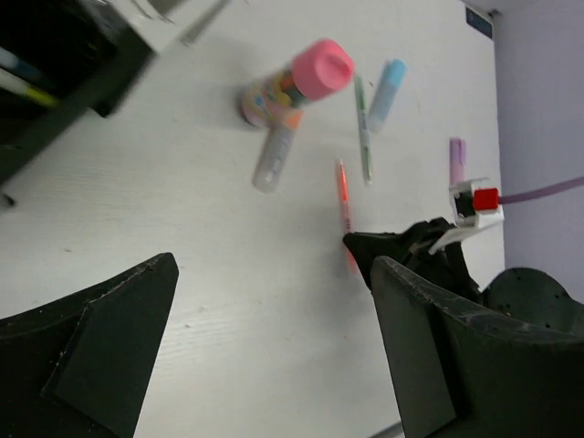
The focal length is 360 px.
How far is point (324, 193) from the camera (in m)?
0.441
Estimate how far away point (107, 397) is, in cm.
9.5
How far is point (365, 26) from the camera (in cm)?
49.6
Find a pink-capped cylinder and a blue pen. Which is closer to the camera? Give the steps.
Pink-capped cylinder: at (323, 68), depth ≈ 28.0 cm
Blue pen: at (394, 70), depth ≈ 50.7 cm
Depths: 28.0 < 50.7
Answer: pink-capped cylinder
